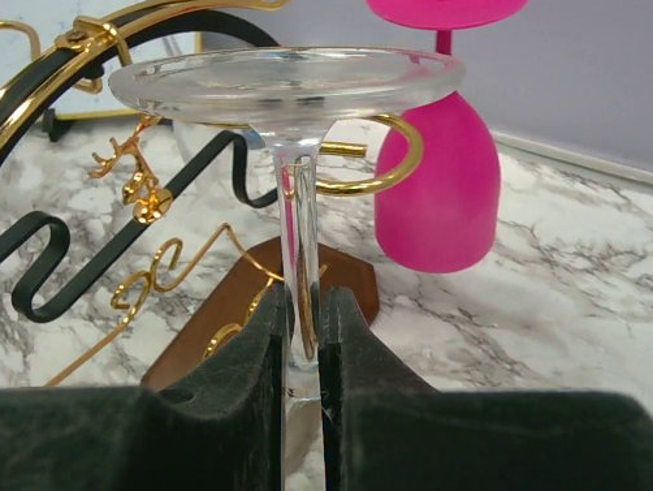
- Does point 535,67 appear deeper in the image than point 649,311? Return a boolean.
- True
- what depth is point 455,304 at
I need it in centimeters. A rough figure will do. Write numbers in words.
- Forty-three centimetres.
- what is distance between point 476,9 and point 649,311
I need it in centimeters. A rough figure will do. Write numbers in words.
- Thirty-one centimetres.
- Has point 208,400 got more than 10 centimetres of space between it and the camera? Return a boolean.
- False
